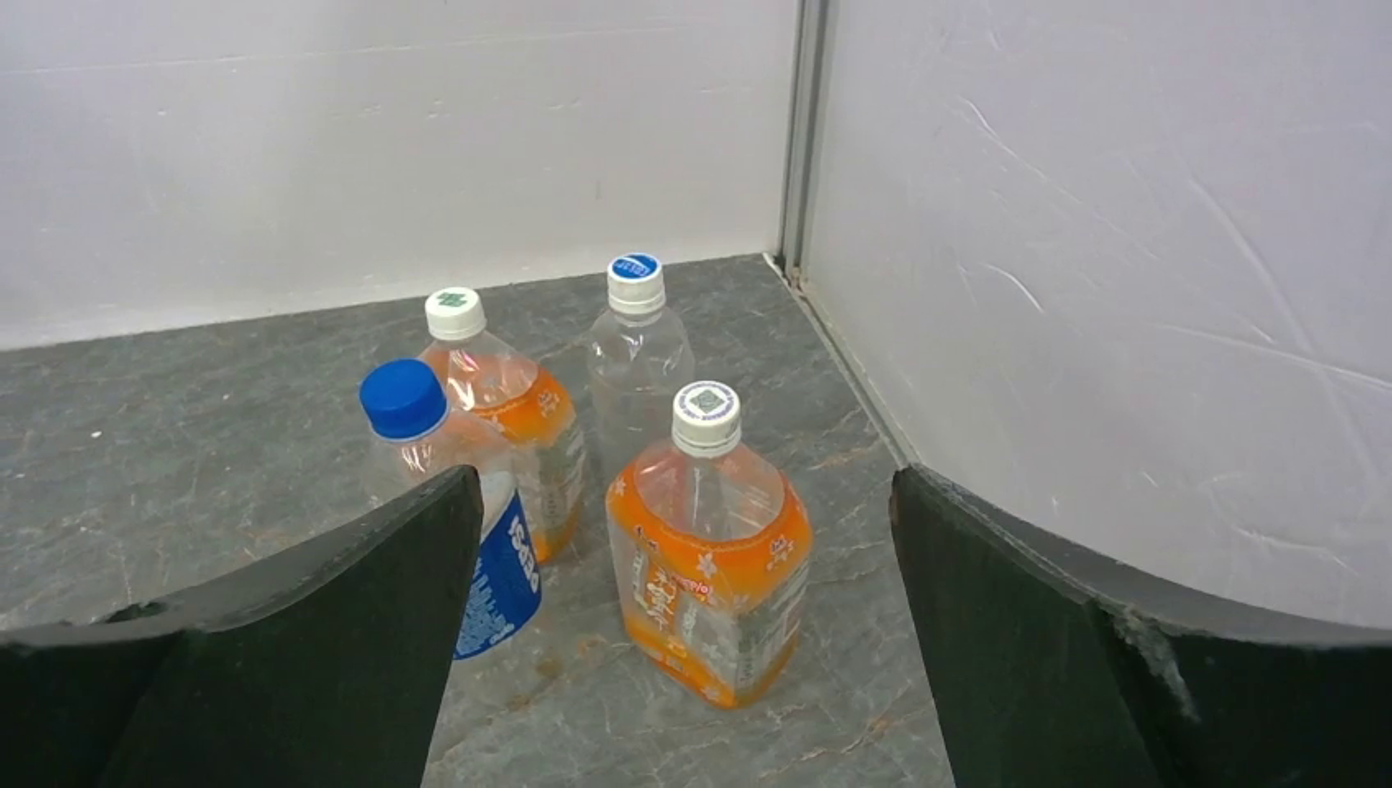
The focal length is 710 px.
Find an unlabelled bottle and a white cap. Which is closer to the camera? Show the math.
Unlabelled bottle: at (641, 360), depth ≈ 39.6 cm
White cap: at (708, 401), depth ≈ 30.9 cm
Comparison: 30.9 < 39.6
Closer: white cap
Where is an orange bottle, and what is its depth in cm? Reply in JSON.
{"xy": [708, 516], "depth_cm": 32.3}
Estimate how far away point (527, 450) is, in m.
0.408
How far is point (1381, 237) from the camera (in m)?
0.253
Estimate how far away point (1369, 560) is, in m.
0.273
